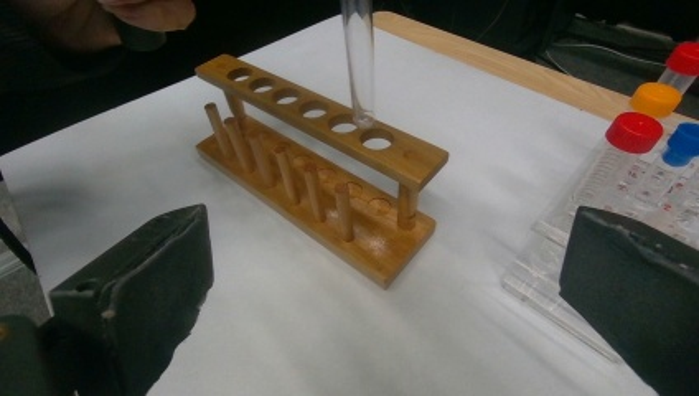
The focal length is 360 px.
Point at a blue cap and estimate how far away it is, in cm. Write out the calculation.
Pixel: (683, 144)
Edge pixels: (680, 124), (680, 165)
Span in pixels = 165 - 124 = 41 px
True span ~ 2.2 cm
Distance = focal length * true span / span in pixels = 360 * 2.2 / 41 = 19.3 cm
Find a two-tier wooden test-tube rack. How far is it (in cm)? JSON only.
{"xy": [368, 225], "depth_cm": 28.2}
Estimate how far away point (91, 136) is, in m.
0.411
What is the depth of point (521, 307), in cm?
24.7
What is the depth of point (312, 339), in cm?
24.1
